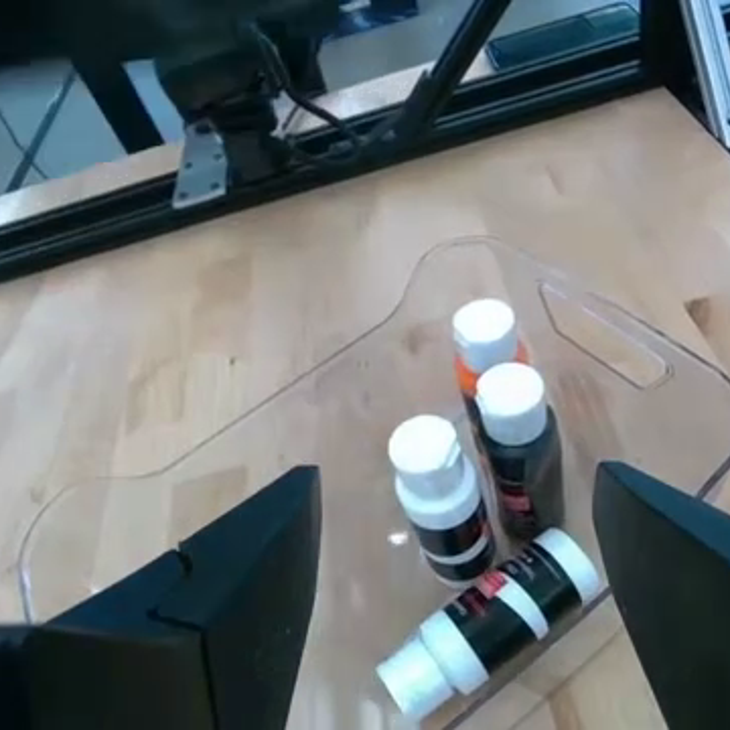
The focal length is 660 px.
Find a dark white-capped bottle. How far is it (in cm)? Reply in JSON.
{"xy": [439, 477], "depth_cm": 23.5}
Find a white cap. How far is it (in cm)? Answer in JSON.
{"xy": [512, 384], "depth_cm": 23.7}
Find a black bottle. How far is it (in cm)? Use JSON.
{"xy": [520, 424], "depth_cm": 23.6}
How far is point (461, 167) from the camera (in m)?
0.544
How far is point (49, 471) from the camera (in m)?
0.431
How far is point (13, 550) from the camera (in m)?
0.393
